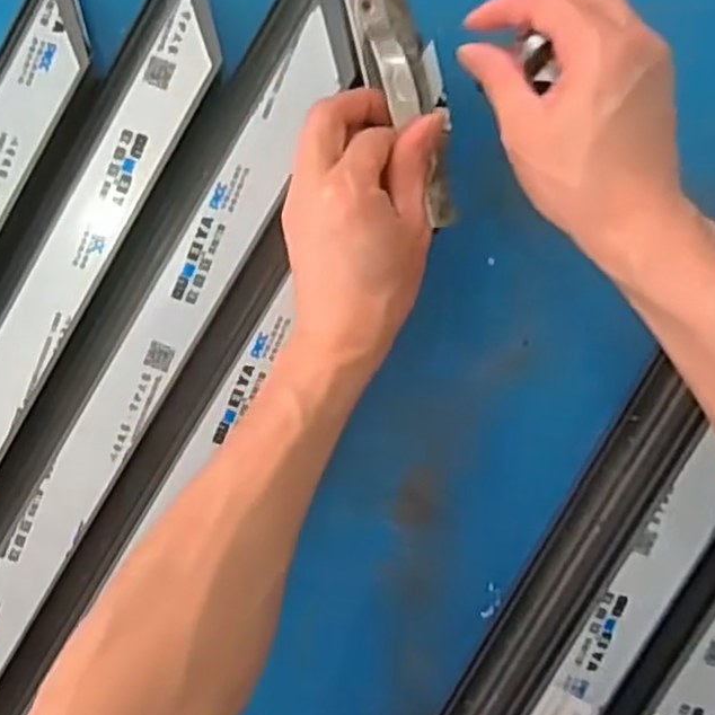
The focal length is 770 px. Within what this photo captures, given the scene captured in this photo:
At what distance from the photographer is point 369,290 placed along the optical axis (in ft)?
1.31

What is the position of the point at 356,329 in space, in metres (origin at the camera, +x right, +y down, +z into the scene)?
(-0.004, -0.014, 0.401)

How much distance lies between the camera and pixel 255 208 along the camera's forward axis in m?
0.45

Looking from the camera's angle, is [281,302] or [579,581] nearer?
[281,302]

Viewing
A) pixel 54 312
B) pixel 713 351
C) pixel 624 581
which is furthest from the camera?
pixel 624 581

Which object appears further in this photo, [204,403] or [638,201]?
[204,403]

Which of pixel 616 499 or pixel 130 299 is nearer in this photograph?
pixel 130 299

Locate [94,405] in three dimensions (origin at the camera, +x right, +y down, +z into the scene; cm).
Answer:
(-15.9, 2.9, 44.2)

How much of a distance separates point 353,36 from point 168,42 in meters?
0.10

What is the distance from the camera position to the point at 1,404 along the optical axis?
1.415ft

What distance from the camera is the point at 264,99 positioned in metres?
0.44

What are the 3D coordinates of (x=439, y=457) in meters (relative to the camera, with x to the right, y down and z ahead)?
(0.049, 0.067, 0.550)

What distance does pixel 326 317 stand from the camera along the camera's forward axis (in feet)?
1.32

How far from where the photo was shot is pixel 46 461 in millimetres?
442

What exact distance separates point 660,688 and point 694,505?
11.8 cm

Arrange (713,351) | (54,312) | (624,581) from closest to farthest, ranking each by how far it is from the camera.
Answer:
(713,351) → (54,312) → (624,581)

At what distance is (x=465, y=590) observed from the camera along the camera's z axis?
0.55 metres

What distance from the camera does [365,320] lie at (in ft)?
1.32

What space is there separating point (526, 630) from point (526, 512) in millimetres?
78

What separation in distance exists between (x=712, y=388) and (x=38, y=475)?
0.35 metres

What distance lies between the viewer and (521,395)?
54.8 cm

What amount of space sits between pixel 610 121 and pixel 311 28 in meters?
0.17

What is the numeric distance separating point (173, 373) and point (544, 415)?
0.815ft
